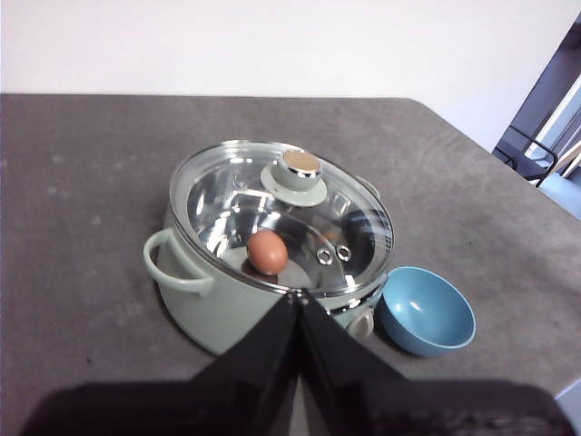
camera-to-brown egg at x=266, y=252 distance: 471 mm.
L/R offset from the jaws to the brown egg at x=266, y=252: Left 35 mm.
